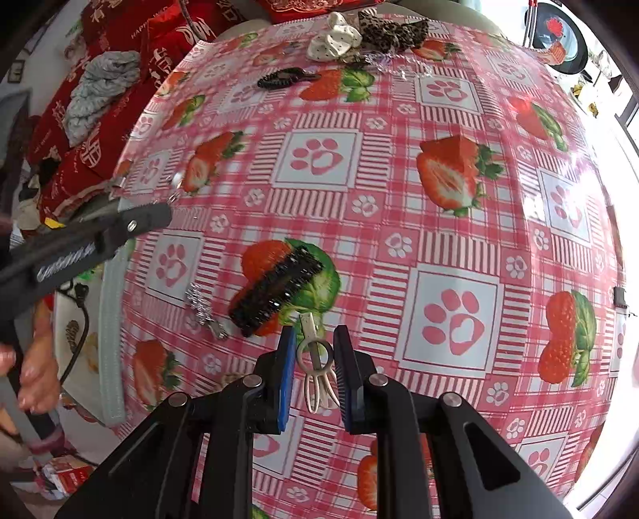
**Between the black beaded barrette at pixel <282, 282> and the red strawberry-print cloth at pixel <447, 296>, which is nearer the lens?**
The closer one is the red strawberry-print cloth.

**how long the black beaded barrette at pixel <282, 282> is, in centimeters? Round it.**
8 centimetres end to end.

